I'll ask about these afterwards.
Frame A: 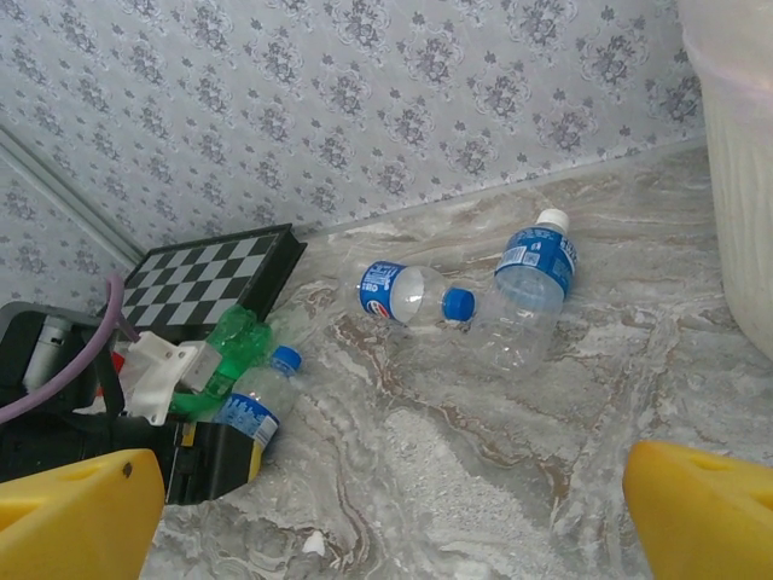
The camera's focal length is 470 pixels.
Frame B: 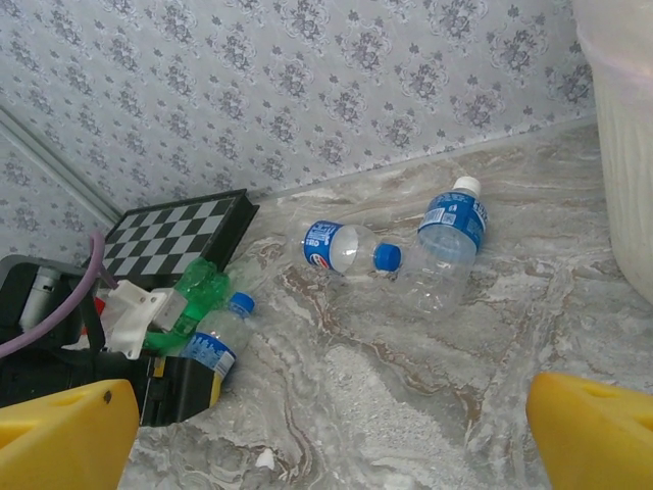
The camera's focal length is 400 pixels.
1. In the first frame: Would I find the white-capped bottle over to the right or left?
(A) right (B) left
A
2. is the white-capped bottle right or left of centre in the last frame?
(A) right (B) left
A
